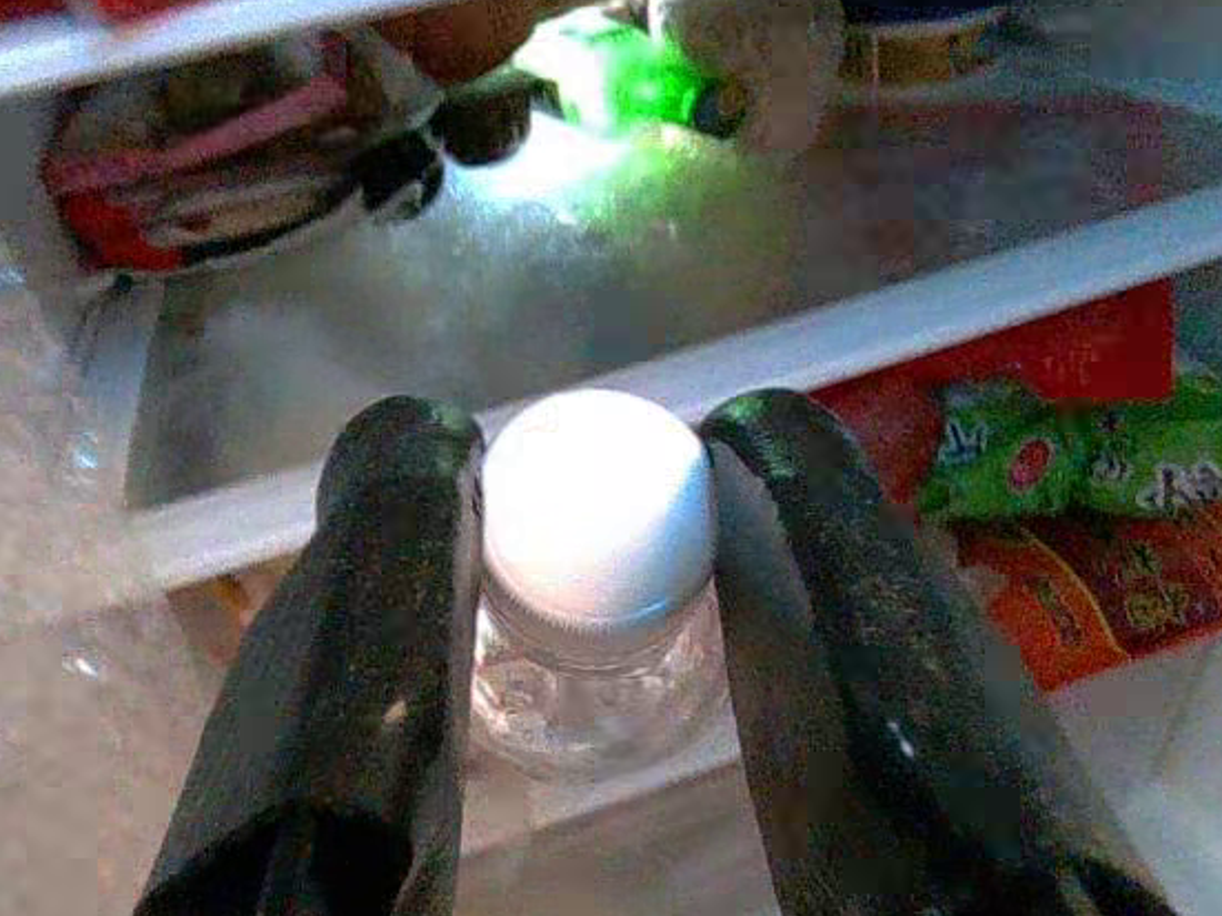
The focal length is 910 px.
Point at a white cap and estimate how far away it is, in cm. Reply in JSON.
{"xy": [599, 506], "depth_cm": 9.3}
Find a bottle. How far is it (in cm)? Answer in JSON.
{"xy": [599, 664], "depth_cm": 9.7}
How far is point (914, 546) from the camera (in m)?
0.070
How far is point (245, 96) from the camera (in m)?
0.482
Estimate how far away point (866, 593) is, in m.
0.064
